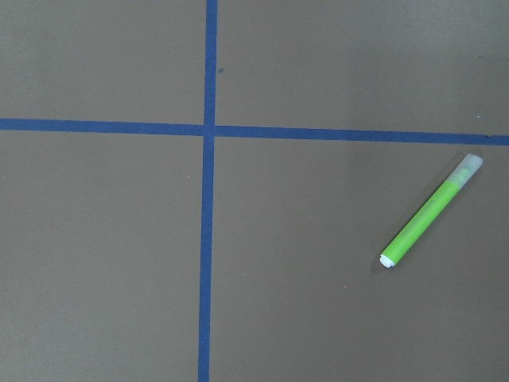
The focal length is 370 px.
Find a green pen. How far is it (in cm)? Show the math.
Pixel: (458, 178)
Edges: (383, 264), (477, 156)
Size in pixels = √((477 - 383)² + (264 - 156)²) = 143 px
Physical size ≈ 13.5 cm
Depth = focal length × physical size / size in pixels = 370 × 13.5 / 143 = 34.9 cm
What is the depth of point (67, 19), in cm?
32.6
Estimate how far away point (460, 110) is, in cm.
35.4
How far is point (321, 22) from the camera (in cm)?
34.3
